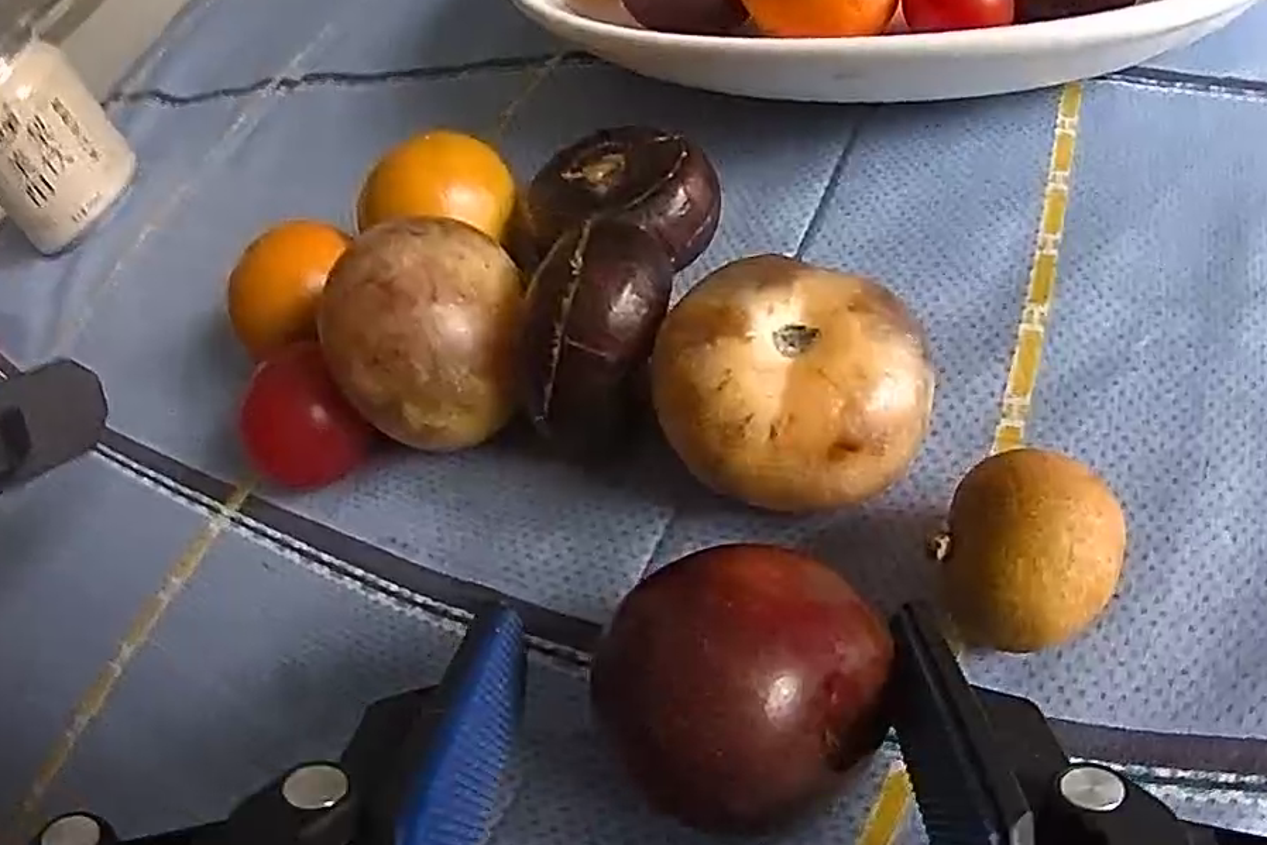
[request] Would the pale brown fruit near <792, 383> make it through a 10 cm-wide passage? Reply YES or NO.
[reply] YES.
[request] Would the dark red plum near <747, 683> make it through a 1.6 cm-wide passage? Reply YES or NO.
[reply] NO.
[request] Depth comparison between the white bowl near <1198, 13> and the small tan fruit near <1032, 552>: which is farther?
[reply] The white bowl is further.
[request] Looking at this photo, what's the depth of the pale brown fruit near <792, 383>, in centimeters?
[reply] About 12.6 cm.
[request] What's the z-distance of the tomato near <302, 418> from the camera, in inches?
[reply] I'd say 6.3 in.
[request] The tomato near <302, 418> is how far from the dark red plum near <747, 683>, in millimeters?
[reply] Roughly 111 mm.
